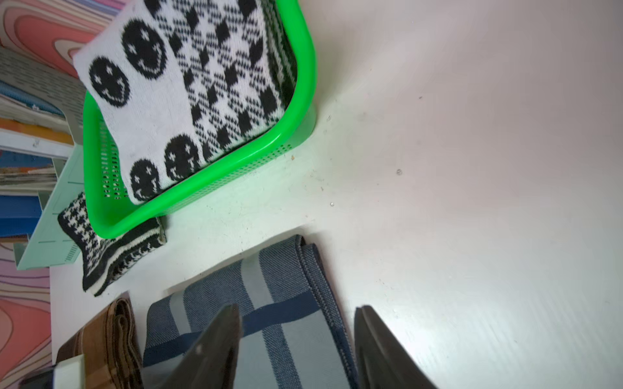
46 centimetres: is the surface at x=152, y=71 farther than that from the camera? no
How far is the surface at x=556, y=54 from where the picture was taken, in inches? 7.2
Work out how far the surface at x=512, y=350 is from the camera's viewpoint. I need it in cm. 17.7
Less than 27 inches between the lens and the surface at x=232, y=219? yes
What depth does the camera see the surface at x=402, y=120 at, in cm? 23.1
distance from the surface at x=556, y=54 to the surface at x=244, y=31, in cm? 27.2
